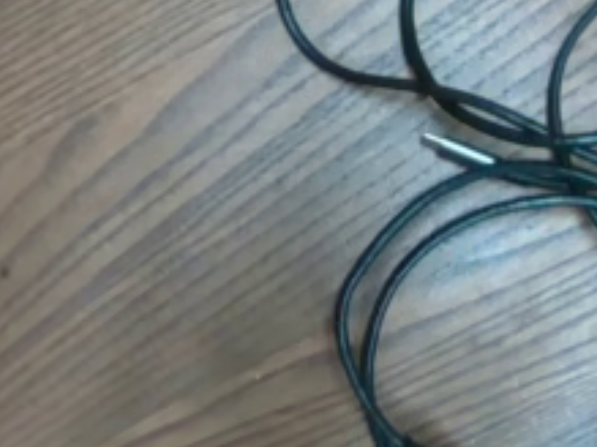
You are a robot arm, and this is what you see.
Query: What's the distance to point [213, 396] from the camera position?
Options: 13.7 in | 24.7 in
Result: 13.7 in
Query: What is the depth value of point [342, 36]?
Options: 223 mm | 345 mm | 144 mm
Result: 345 mm
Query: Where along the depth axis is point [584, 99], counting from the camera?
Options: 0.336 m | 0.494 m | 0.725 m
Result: 0.336 m
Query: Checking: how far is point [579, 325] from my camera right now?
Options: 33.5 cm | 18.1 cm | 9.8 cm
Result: 33.5 cm
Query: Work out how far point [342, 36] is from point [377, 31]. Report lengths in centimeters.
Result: 1.4 cm.
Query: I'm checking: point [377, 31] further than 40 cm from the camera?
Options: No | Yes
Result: No
